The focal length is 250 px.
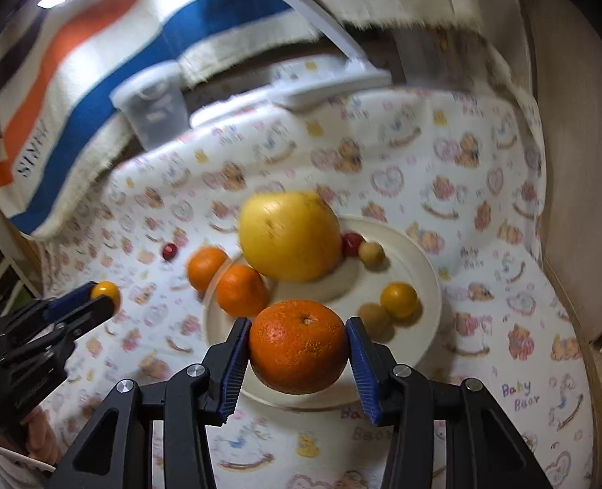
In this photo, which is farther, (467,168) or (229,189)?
(229,189)

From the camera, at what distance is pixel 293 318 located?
108 millimetres

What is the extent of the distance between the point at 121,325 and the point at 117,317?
23 mm

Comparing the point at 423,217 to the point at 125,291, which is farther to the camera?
the point at 125,291

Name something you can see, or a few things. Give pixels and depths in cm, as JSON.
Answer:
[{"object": "big yellow pomelo", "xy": [291, 236], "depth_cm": 18.4}, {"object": "small red fruit", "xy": [352, 244], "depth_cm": 23.4}, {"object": "tangerine", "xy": [242, 290], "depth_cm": 19.3}]

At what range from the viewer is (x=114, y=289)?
151 mm

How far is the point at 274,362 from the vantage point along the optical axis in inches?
3.76

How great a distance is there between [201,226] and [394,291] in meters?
0.26

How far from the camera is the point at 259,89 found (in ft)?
0.89

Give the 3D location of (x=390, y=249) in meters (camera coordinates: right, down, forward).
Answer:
(0.085, 0.004, 0.227)

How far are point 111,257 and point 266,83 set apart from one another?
0.41m

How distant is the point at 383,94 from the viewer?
0.681 ft

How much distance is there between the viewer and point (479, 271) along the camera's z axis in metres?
0.22

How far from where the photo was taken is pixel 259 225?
19.0cm

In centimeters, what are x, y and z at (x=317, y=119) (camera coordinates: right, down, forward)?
(1.7, -12.6, 22.8)

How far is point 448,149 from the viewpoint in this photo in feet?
0.70

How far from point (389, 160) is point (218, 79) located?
28.4 centimetres

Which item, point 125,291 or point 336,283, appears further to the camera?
point 125,291
